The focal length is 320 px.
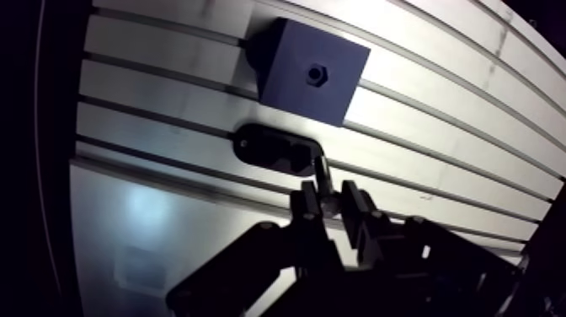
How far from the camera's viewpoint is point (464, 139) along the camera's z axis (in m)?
0.372

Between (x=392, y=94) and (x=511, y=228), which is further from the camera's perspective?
(x=511, y=228)

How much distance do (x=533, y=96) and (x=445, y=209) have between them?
220mm

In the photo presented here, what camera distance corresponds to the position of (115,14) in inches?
11.18

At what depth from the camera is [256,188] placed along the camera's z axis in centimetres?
38.4

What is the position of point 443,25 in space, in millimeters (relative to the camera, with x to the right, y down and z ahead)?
(200, -158, 312)

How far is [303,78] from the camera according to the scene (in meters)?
0.257

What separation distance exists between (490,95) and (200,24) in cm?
37.1

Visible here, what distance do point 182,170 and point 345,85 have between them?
0.209m

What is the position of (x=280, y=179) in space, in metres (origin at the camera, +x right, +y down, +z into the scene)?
(0.011, 0.020, 0.378)

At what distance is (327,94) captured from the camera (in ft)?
0.868

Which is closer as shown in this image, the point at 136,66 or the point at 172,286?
the point at 136,66

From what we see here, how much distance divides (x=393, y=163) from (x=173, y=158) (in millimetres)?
263

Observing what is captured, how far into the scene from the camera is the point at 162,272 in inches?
16.60

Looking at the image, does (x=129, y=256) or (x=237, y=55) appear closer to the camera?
(x=237, y=55)

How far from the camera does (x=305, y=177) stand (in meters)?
0.375

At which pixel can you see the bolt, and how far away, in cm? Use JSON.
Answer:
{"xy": [320, 171], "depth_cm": 19.7}

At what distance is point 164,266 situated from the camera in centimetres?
41.7

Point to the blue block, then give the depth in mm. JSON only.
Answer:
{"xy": [291, 51], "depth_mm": 246}
